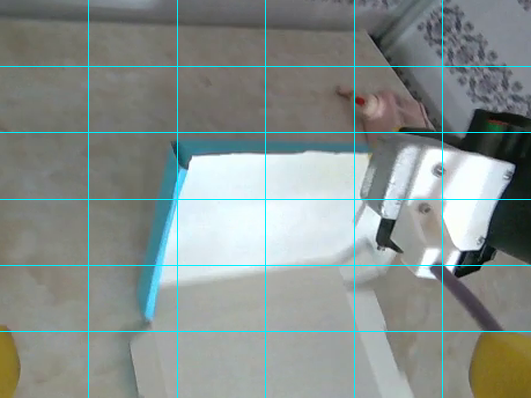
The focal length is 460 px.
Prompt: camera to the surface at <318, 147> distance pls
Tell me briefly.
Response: Roughly 310 mm.

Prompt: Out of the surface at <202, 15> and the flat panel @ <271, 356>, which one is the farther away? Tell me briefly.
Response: Looks like the surface at <202, 15>.

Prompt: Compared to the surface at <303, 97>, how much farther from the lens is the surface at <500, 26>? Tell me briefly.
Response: My estimate is 112 mm.

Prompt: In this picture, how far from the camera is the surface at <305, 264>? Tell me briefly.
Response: Estimated at 427 mm.

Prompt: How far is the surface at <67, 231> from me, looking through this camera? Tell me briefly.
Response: It's about 332 mm away.

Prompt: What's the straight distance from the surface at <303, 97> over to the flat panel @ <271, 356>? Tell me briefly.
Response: Just about 326 mm.

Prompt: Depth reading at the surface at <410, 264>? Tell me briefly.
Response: The depth is 226 mm.

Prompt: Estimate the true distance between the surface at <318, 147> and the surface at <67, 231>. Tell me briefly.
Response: Looks like 194 mm.

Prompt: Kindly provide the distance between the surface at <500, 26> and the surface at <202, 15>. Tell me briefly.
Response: Around 446 mm, point to point.

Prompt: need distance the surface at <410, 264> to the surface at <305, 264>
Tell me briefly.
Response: 206 mm

